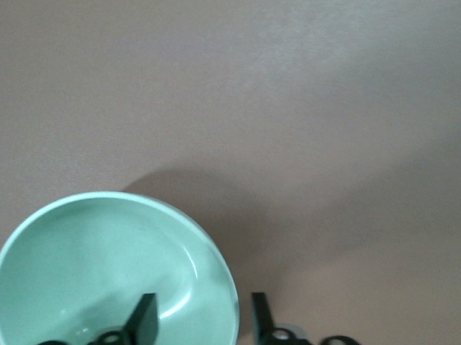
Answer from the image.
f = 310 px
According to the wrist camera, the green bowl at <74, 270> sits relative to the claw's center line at 1.2 cm up.
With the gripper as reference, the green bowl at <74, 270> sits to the left.
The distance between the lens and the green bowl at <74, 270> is 18.2 cm.
